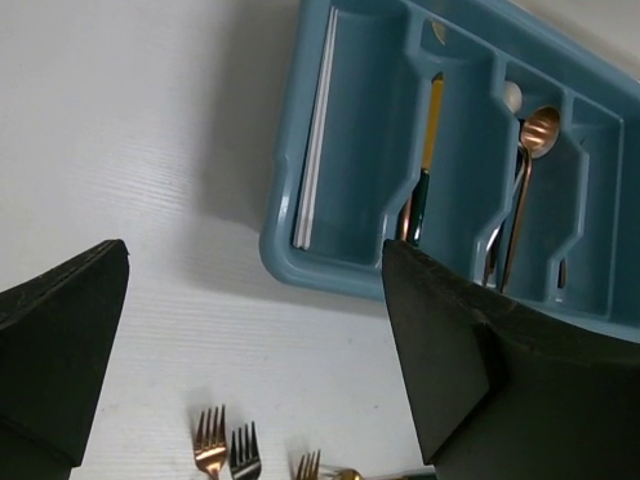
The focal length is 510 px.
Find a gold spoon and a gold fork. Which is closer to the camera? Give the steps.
Gold spoon: at (541, 129), depth ≈ 55.1 cm
Gold fork: at (210, 436), depth ≈ 40.5 cm
Comparison: 40.5 < 55.1
Closer to the camera: gold fork
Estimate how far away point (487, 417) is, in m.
0.078
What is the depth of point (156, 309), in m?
0.394
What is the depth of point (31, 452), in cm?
9.1
